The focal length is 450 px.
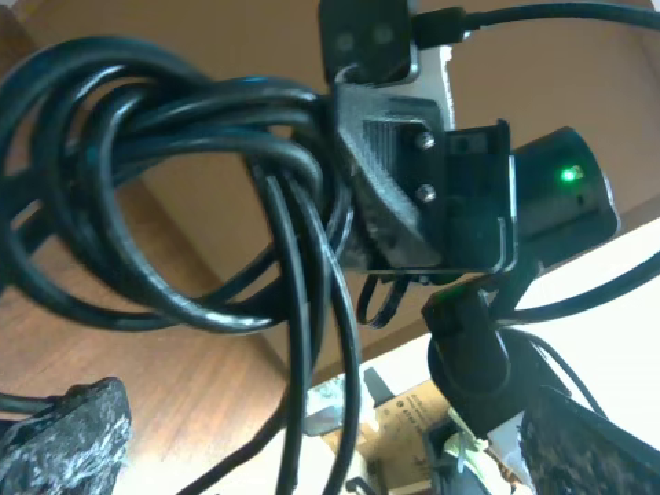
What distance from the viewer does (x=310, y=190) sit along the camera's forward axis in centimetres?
12.2

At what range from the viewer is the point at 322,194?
0.13 meters

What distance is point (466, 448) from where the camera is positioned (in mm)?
2475

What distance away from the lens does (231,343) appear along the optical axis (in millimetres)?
773

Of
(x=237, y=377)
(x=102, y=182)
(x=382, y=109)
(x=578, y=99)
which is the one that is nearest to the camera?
(x=102, y=182)

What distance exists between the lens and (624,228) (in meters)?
0.71

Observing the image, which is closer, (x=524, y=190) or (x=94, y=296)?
(x=524, y=190)

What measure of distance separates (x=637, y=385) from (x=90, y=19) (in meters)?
2.97

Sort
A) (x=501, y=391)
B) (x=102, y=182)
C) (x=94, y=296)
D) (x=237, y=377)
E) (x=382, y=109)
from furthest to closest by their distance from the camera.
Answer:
(x=237, y=377) → (x=94, y=296) → (x=501, y=391) → (x=382, y=109) → (x=102, y=182)

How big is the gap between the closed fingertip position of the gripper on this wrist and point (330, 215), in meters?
0.06

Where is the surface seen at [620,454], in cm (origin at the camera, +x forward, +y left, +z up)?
(6.6, -4.4, -3.1)

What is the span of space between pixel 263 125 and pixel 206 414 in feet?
1.98

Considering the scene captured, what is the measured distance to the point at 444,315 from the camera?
9.84 inches

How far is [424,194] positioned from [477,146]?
0.145ft

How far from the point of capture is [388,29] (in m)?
0.20

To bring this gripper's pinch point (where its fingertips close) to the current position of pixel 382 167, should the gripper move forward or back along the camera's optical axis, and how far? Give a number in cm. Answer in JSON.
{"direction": "forward", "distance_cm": 4.6}

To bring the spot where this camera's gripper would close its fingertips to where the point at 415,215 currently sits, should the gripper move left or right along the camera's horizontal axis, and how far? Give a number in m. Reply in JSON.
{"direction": "right", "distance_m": 0.030}

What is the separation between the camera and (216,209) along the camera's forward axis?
819 mm

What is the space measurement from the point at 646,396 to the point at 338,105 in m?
3.08

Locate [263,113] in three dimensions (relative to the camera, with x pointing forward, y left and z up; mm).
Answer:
(107, 16, 32)

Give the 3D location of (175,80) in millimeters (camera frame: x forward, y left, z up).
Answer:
(96, 33, 36)

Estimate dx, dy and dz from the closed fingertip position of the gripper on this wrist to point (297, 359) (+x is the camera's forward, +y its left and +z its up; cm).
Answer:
(2.7, 0.9, 0.3)

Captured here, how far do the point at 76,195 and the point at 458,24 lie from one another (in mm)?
175

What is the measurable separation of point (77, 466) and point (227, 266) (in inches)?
30.92

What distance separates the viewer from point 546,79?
2.110 ft

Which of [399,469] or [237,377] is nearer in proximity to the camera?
[237,377]
